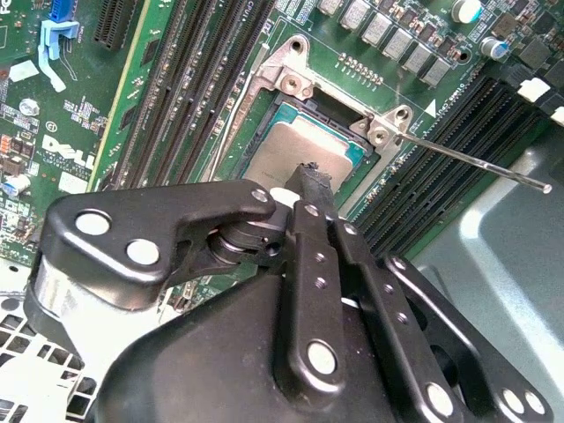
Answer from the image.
**The thin lever rod seen at (x=476, y=164) and point (x=152, y=25): distance, in metres? Return JSON.**
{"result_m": 0.122}

**What depth would a depth sensor at the camera report for the thin lever rod seen at (x=476, y=164), in metres? Return JSON.**
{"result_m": 0.119}

**I wonder if point (x=36, y=182) is further away from the camera than point (x=452, y=344). Return JSON.**
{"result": true}

**How far off is point (x=173, y=249) from whoever took this picture, in metres? Return JSON.**
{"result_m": 0.073}

